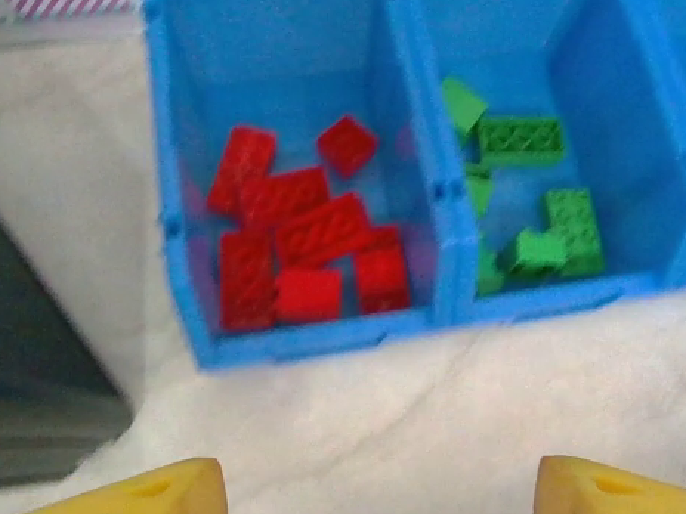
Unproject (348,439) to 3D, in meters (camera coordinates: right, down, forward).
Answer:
(0.004, 0.120, 0.380)

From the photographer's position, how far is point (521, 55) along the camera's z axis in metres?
0.466

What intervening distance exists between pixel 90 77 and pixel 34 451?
29.9cm

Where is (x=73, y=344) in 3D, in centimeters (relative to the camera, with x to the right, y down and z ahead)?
(-15.9, 5.2, 34.9)

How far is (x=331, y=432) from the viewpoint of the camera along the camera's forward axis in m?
0.381

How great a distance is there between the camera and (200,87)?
432 mm

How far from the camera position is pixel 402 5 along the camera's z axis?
0.351 m

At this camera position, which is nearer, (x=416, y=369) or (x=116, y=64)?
(x=416, y=369)

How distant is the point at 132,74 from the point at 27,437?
303 mm

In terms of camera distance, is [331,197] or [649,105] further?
[331,197]

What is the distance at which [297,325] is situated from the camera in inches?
14.93

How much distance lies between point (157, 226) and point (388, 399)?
0.203 m

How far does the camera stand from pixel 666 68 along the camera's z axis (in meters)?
0.346

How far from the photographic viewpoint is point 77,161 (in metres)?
0.433

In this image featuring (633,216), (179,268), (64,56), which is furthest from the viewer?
(64,56)

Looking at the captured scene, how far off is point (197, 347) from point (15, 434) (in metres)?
0.104

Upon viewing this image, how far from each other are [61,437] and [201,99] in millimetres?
256

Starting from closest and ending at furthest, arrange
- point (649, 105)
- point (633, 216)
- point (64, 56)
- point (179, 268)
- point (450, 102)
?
point (179, 268)
point (649, 105)
point (633, 216)
point (450, 102)
point (64, 56)

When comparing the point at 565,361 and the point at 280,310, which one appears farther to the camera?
the point at 565,361

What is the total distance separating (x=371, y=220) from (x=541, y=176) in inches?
5.45

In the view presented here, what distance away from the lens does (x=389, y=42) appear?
1.167 feet

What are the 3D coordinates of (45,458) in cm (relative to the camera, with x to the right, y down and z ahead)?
(-14.6, 9.9, 28.9)

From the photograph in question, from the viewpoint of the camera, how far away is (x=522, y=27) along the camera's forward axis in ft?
1.420
